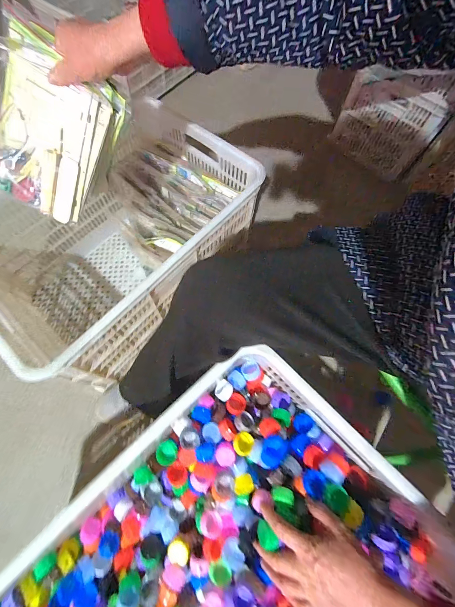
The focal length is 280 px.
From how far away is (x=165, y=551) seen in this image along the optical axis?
471 mm

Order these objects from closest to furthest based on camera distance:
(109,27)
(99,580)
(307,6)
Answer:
(307,6) → (109,27) → (99,580)

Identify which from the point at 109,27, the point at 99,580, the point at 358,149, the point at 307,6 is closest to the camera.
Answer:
the point at 307,6

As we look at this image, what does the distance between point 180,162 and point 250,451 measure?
693 millimetres

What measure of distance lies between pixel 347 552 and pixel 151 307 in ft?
1.567

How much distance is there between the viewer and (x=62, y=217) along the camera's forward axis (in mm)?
437

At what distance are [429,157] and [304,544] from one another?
1.003 m

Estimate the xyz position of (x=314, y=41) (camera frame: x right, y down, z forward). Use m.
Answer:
(0.084, -0.259, 0.268)

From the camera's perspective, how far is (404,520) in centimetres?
44.3

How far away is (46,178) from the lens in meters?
0.403

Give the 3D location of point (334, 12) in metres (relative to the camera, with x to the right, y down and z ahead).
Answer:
(0.092, -0.256, 0.238)

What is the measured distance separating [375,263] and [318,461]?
1.031ft

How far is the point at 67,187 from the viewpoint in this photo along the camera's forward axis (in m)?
0.413

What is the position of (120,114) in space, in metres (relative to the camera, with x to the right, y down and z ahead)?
(-0.156, -0.275, 0.377)

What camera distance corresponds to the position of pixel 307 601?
376 millimetres

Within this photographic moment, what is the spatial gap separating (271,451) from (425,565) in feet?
0.781

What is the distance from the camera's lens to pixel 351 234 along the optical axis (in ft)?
1.346

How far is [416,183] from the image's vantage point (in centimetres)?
90.3

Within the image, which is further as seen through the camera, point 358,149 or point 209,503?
point 358,149

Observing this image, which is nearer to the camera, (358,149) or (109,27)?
(109,27)

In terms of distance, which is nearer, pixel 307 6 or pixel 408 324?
pixel 307 6

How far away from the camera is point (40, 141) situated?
376mm

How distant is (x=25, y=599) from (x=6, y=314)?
45.7cm
